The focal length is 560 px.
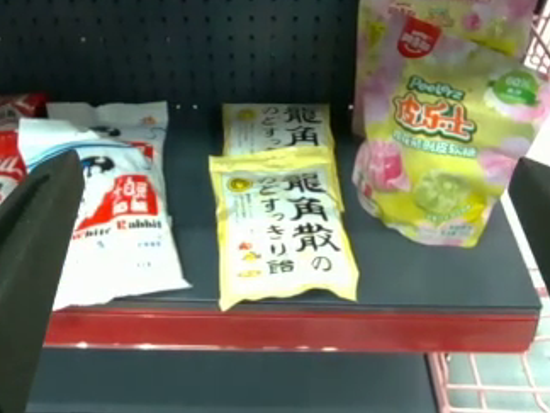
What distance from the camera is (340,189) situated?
517 mm

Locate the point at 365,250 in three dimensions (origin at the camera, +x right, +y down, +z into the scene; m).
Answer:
(0.076, 0.038, 0.475)

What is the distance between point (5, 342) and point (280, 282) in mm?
342

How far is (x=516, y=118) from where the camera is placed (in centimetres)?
39.2

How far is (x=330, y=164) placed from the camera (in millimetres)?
522

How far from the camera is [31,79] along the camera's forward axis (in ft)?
1.827

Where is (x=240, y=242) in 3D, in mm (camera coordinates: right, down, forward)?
(-28, 29, 452)

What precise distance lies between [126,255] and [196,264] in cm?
6.0

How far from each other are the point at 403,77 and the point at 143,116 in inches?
10.22

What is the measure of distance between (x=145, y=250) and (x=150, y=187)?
0.058 meters

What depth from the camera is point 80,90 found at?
22.32 inches

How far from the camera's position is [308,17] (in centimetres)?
51.5

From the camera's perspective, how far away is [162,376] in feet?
2.329

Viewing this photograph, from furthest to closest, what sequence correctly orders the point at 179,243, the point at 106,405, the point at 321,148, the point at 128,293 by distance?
1. the point at 106,405
2. the point at 321,148
3. the point at 179,243
4. the point at 128,293

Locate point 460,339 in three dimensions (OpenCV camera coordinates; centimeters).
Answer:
(14.6, 10.4, 44.7)

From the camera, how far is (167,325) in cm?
42.3

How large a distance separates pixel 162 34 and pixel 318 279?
27.5 centimetres

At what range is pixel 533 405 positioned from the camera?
0.706m

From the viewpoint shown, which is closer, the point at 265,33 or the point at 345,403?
the point at 265,33

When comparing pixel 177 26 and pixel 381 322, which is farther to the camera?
pixel 177 26

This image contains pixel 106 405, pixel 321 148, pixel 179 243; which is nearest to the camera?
pixel 179 243

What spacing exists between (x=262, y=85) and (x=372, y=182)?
0.162 metres

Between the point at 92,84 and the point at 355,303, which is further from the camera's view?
the point at 92,84
